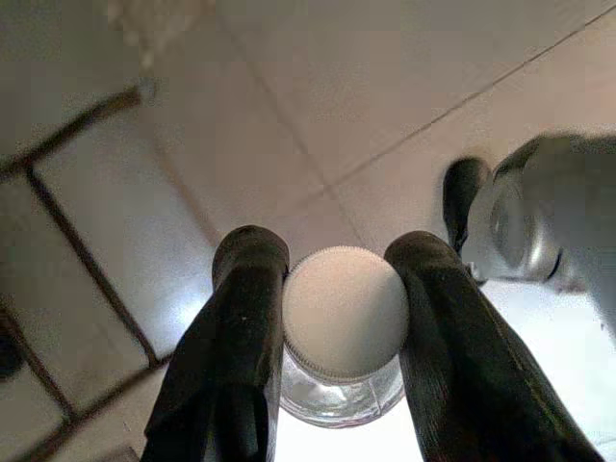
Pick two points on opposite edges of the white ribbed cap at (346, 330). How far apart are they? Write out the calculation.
True span ≈ 2.8 cm
Edges: (346, 246), (346, 382)
Span in the image = 382 - 246 = 136 px
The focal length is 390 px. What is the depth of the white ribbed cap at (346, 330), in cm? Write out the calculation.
Distance from the camera = focal length × true span / span in the image = 390 × 2.8 / 136 = 8.0 cm
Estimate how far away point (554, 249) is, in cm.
24.7
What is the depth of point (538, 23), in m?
0.53
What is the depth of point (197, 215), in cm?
71.2
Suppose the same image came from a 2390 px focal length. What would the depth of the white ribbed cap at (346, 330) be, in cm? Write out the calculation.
Distance from the camera = focal length × true span / span in the image = 2390 × 2.8 / 136 = 49.2 cm
